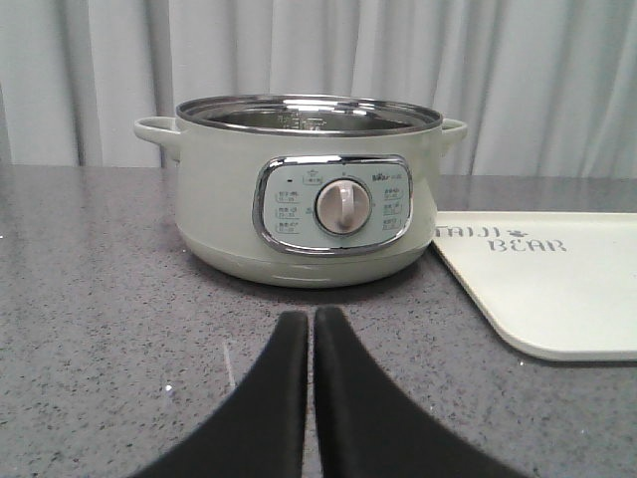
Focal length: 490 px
Estimate the camera's range to the pale green electric cooker at (x=308, y=190). Measure in centimeters.
=> 34.9 centimeters
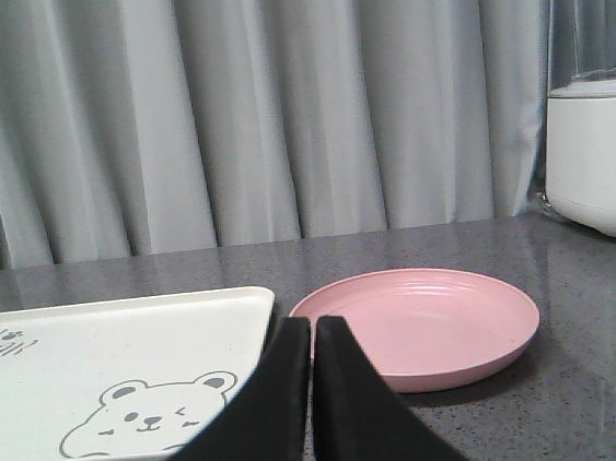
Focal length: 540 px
Estimate the camera's range to the point at (x=546, y=25). Measure in centimeters.
=> 71.3 centimeters
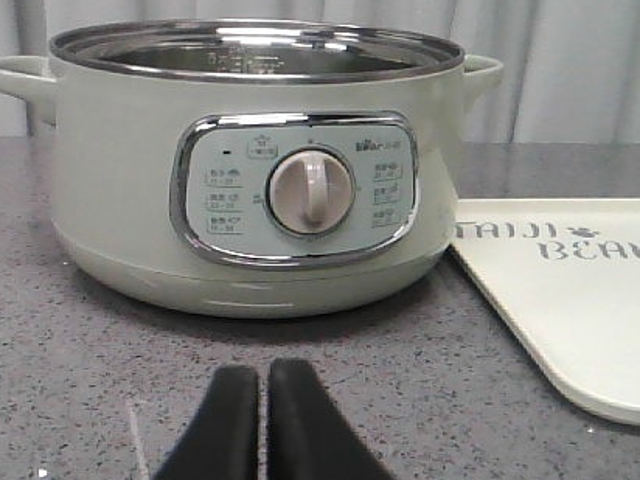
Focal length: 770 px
Estimate the camera's range to the pot at (x=261, y=166). Measure in centimeters.
=> 34.8 centimeters
